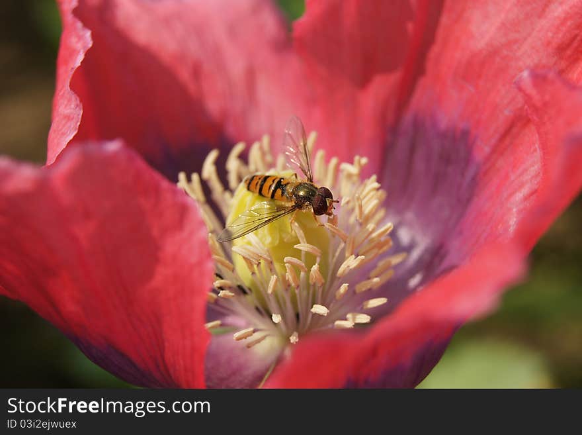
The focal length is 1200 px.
Query: How much jaw opening does the yellow seed pod require? Reply in plain English.
Result: Probably around 0.5in.
Query: How far do you reckon the flower center seen at (295, 249) is from the yellow seed pod seen at (278, 235)? Reply in plain English.
Result: Roughly 0.1in.
Query: What gripper opening do I need for the flower center? Reply in plain English.
Result: roughly 1.0in
Query: please estimate depth for the flower center
Reply in plain English.
Result: 5.4in or so.
